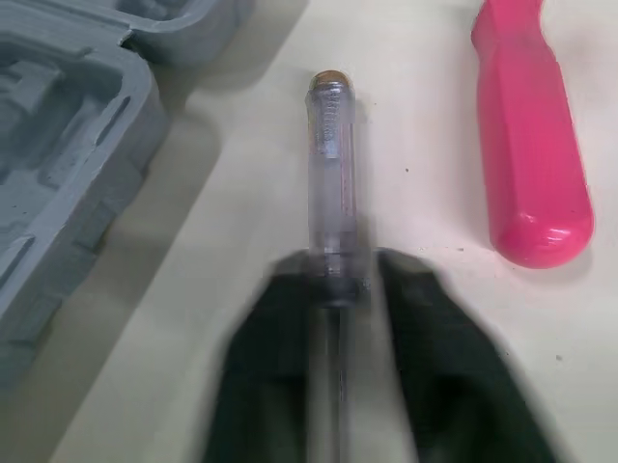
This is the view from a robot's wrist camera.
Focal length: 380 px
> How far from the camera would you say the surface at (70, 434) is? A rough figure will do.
about 0.09 metres
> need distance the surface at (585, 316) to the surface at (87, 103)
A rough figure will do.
about 0.15 metres
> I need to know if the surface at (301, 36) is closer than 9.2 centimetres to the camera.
no
